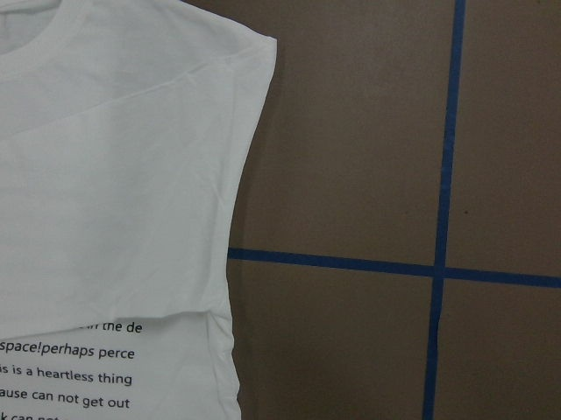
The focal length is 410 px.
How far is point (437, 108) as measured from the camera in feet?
1.230

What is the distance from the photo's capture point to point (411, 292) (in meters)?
0.364

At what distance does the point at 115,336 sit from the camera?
0.355m

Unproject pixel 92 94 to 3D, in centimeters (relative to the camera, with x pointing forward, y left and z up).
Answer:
(37.1, 17.3, 10.5)

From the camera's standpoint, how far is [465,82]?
1.235ft

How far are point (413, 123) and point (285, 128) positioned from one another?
11.8 cm

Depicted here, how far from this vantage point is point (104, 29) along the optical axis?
0.375 m

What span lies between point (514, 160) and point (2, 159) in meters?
0.467

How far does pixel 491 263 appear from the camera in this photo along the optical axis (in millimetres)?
367

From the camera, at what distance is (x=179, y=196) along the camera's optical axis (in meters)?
0.365

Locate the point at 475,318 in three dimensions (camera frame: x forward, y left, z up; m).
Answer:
(0.364, -0.174, -0.098)

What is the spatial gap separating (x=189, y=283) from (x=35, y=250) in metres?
0.140

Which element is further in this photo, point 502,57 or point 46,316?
point 502,57

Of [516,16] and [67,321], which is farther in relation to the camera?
[516,16]

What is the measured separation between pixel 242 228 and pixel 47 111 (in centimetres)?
20.8

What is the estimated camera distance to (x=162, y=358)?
13.91 inches

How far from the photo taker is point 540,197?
0.371m

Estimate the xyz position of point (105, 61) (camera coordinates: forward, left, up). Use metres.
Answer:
(0.373, 0.162, 0.136)

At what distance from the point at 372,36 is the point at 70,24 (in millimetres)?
281

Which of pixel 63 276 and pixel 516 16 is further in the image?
pixel 516 16

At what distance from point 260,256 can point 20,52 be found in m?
0.291
